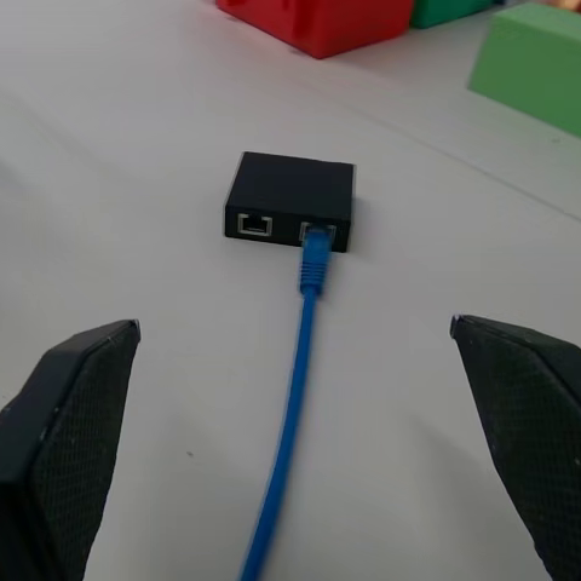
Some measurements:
Prompt: Would a 7.4 centimetres slot accommodate the small black box widthwise? (Y/N)
Response: Y

